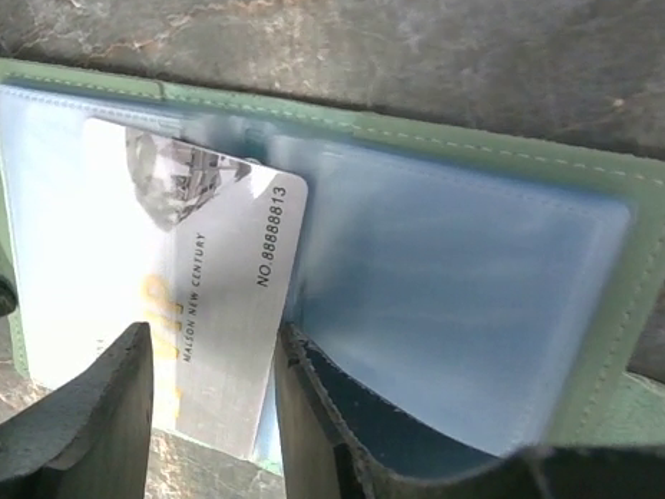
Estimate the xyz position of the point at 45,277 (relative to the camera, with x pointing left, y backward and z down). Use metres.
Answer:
(0.081, -0.163, 0.008)

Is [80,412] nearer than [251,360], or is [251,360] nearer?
[80,412]

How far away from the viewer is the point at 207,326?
0.504ft

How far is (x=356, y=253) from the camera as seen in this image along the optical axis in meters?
0.137

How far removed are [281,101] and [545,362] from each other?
76mm

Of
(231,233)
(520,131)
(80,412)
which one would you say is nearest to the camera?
(80,412)

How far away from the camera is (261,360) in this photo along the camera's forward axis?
15.5 cm

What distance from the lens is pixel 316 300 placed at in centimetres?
14.4

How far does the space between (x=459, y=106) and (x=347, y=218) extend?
3.1 cm

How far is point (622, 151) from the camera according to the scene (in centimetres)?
11.7

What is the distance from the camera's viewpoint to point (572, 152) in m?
0.119

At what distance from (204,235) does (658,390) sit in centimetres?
9.8

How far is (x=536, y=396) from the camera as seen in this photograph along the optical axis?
0.138 m

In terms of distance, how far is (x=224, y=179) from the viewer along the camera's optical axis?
13.6 centimetres

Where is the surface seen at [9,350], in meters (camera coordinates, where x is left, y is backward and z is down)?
(0.110, -0.195, 0.034)

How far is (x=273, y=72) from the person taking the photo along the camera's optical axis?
12.8 centimetres

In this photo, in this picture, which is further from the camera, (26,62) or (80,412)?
(26,62)

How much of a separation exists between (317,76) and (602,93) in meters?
0.050

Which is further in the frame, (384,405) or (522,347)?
(522,347)

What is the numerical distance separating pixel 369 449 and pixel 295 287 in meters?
0.071

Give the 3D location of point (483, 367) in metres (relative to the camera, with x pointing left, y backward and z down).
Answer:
(-0.031, -0.138, 0.025)

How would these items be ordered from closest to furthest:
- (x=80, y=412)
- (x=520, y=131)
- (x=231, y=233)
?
(x=80, y=412) → (x=520, y=131) → (x=231, y=233)
